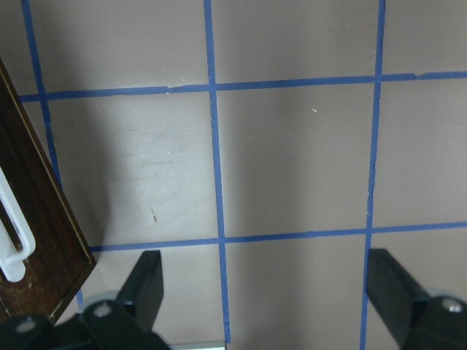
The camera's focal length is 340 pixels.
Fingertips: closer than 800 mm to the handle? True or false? true
